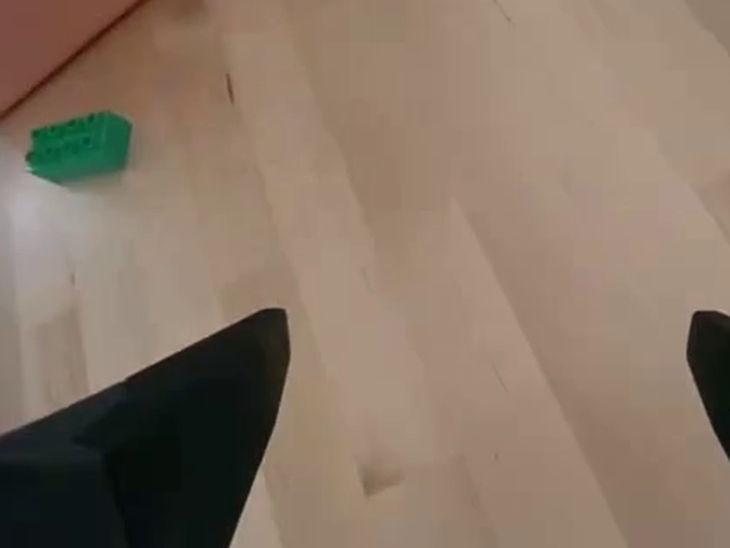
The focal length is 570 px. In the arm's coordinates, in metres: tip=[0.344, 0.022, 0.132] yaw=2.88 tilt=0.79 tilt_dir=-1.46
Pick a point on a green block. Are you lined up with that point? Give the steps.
Green block: pixel (79, 148)
Where the gripper would land if lowered straight down: (573, 402)
Error right in the image ~ -0.284 m
Error up in the image ~ 0.159 m
Image right, in the arm's axes = (cos(yaw), sin(yaw)) = (cos(2.88), sin(2.88)) = (-0.966, 0.259)
Image up, in the arm's axes = (-sin(yaw), cos(yaw)) = (-0.259, -0.966)
Move = error right * image right + error up * image up = -0.284 * (-0.966, 0.259) + 0.159 * (-0.259, -0.966) = (0.233, -0.227) m
Goal = tip + move = (0.344, 0.022) + (0.233, -0.227) = (0.577, -0.205) m
Length of the move = sqrt(0.233**2 + (-0.227)**2) = 0.325 m
Lined up (within 0.02 m)? 0.325 >= 0.02, so no
